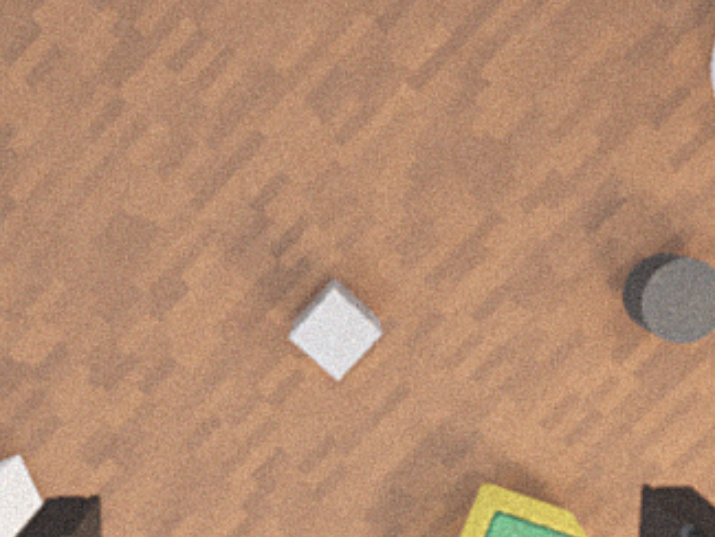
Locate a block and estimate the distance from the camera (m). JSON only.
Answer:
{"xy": [335, 329], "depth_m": 0.358}

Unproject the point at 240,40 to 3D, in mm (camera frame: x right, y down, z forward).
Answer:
(-64, -126, 370)

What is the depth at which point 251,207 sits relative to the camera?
15.10 inches

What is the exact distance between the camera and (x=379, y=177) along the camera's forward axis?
0.382m

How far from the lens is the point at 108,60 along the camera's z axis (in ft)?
1.214

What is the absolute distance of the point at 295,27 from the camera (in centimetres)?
36.9

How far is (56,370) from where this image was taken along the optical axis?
0.395m

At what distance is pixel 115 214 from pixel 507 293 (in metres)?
0.231

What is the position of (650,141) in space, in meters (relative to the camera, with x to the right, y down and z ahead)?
(0.165, -0.071, 0.382)

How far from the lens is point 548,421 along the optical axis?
1.331 ft

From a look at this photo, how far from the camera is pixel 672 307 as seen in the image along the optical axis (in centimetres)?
37.0

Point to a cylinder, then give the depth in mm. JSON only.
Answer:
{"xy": [676, 298], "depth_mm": 369}

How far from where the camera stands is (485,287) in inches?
15.47
